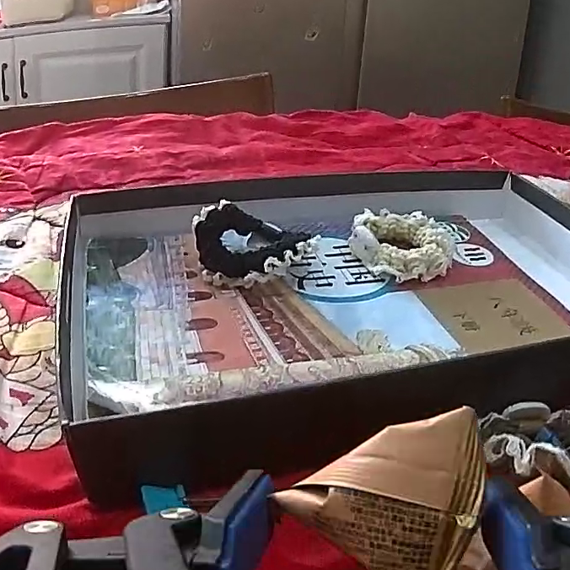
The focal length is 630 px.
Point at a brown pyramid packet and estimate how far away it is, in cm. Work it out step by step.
Location: (400, 501)
Opposite edges: (351, 556), (477, 432)
Span in the image = √((477 − 351)² + (556 − 432)²) = 177 px
Real span ≈ 4.1 cm
Depth = focal length × real span / span in the image = 630 × 4.1 / 177 = 14.6 cm
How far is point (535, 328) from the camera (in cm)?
33.7
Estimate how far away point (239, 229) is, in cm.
35.9
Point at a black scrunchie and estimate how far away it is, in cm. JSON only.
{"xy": [236, 265], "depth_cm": 33.4}
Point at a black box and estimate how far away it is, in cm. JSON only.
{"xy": [292, 429], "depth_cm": 22.4}
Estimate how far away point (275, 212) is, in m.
0.403
